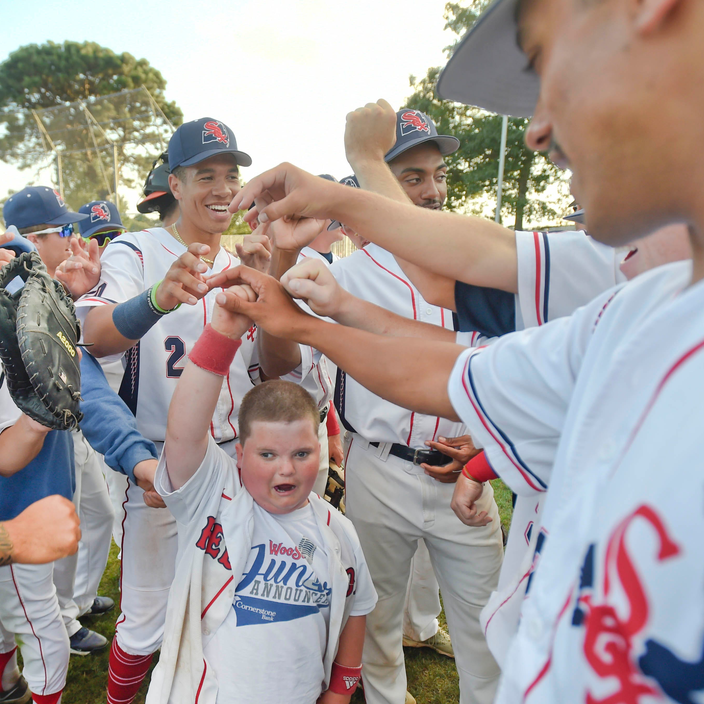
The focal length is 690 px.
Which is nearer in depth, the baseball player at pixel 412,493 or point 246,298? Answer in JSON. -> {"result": "point 246,298"}
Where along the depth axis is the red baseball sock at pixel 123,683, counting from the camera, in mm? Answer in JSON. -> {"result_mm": 1635}
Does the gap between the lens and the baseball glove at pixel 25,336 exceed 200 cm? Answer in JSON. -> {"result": false}
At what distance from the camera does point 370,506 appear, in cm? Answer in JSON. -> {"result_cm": 168.2}
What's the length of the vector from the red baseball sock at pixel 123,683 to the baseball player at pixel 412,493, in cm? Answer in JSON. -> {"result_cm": 82.0}
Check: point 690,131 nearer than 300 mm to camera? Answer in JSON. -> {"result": false}
